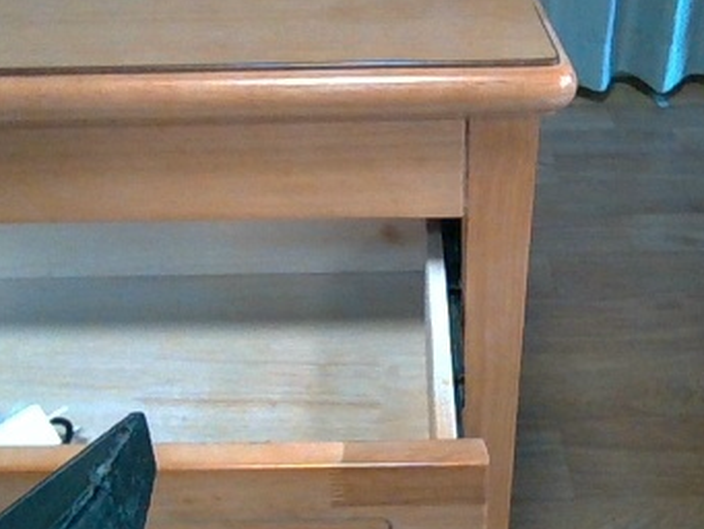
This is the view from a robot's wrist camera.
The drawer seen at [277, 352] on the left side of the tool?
Yes.
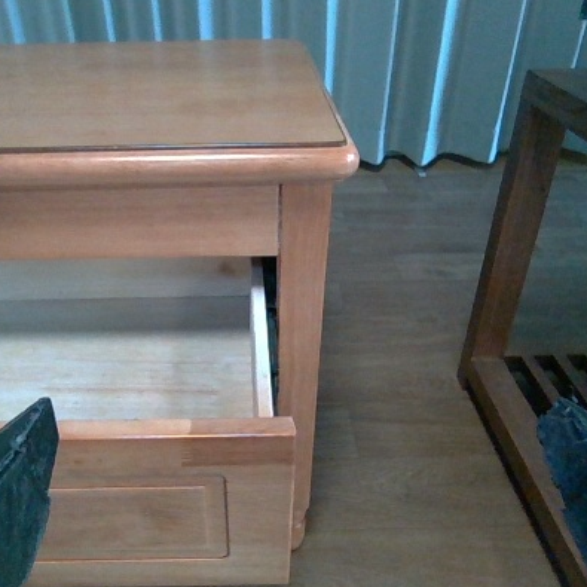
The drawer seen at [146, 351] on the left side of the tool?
Yes.
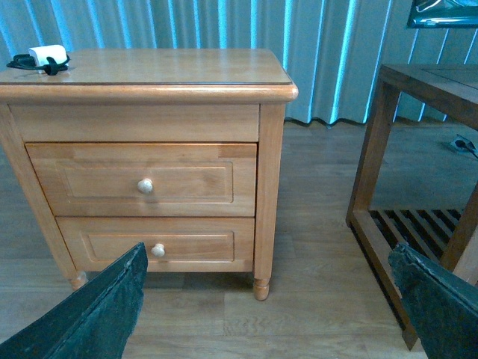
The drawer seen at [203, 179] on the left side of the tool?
Yes.
